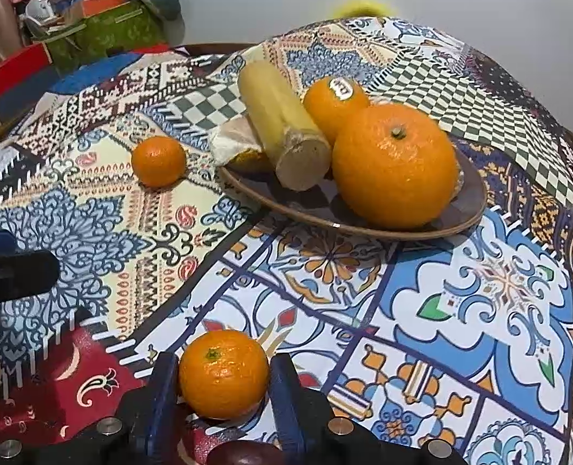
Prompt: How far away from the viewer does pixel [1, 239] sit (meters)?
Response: Depth: 0.127 m.

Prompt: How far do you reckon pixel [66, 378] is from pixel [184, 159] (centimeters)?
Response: It's about 15.5 cm.

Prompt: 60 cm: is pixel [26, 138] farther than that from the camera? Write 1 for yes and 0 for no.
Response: 0

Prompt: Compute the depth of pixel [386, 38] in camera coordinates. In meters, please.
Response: Maybe 0.444 m.

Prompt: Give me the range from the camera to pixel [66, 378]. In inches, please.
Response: The camera is 4.5 in from pixel [66, 378].

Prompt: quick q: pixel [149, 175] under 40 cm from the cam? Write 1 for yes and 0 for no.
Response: 1

